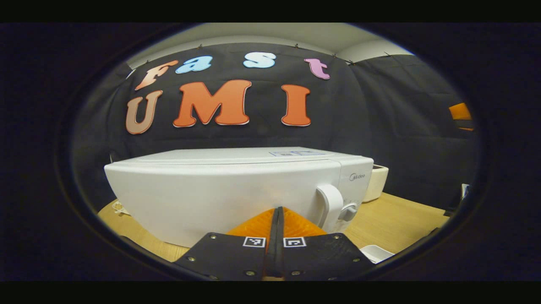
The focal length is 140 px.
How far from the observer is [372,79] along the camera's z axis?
23.32 inches

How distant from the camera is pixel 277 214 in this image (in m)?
0.116

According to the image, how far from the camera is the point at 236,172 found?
119mm

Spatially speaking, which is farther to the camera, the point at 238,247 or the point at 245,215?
the point at 245,215

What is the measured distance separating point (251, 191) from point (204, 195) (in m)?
0.046

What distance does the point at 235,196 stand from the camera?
0.120 m

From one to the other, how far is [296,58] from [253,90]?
0.370 meters

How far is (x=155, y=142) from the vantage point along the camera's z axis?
508 mm

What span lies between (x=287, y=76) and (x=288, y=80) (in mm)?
24

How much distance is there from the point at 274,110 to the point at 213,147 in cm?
34.6

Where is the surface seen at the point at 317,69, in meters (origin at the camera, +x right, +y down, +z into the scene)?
(0.280, -0.588, 0.632)

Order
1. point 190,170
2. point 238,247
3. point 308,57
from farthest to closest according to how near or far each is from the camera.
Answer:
point 308,57 > point 190,170 > point 238,247

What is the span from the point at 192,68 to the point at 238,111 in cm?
41.5

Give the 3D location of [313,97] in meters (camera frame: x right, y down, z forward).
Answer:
(0.226, -0.345, 0.639)

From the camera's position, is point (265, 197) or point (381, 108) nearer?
point (265, 197)

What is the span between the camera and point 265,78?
568 millimetres

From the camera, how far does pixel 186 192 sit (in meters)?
0.109

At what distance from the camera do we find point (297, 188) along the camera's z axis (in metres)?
0.134

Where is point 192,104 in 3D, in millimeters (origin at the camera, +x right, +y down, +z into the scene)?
(-369, -269, 519)

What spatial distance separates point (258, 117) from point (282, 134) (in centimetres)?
14.7

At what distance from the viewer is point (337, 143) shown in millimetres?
697

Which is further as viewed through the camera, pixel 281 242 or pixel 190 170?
pixel 190 170

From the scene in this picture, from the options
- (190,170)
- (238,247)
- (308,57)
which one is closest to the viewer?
(238,247)
